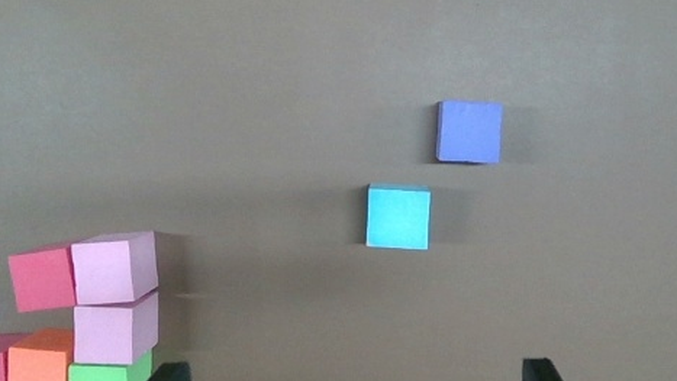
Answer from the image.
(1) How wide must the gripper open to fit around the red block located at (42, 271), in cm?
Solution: approx. 6.1 cm
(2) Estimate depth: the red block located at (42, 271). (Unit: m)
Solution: approx. 0.561 m
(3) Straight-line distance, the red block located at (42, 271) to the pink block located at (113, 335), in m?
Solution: approx. 0.096 m
